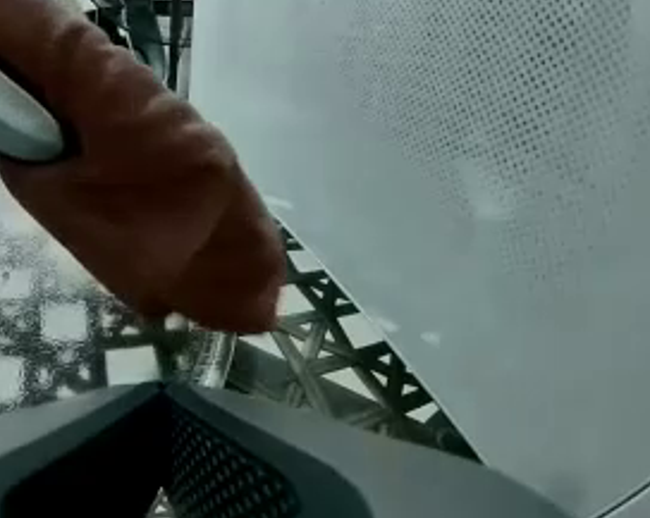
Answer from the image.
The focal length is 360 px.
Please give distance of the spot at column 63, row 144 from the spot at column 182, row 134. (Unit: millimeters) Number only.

44

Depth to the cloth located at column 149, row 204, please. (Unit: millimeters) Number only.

116

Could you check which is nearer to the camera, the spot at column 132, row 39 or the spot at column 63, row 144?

spot at column 63, row 144

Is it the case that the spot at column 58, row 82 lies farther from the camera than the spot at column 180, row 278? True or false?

False.

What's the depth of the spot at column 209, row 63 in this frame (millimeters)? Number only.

250

